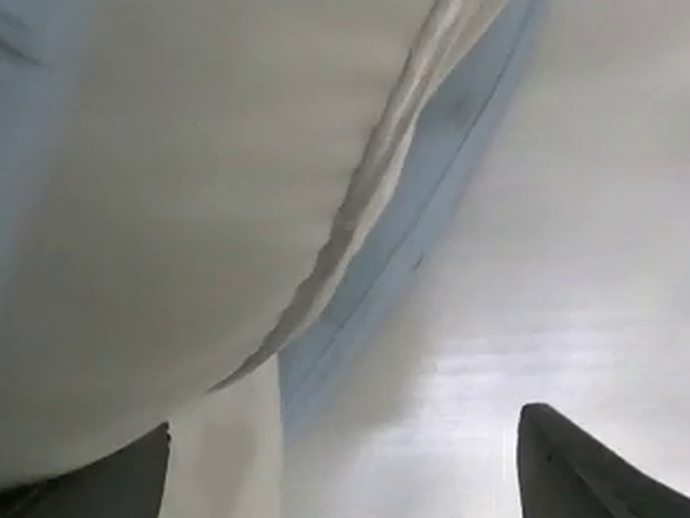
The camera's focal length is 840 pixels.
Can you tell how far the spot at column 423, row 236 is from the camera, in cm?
22.1 centimeters
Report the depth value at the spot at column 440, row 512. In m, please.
0.245 meters
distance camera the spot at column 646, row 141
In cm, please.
19.5 centimeters
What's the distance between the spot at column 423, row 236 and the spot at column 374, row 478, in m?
0.079 meters
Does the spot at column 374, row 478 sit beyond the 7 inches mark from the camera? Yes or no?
yes
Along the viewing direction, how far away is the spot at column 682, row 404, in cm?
21.0 centimeters
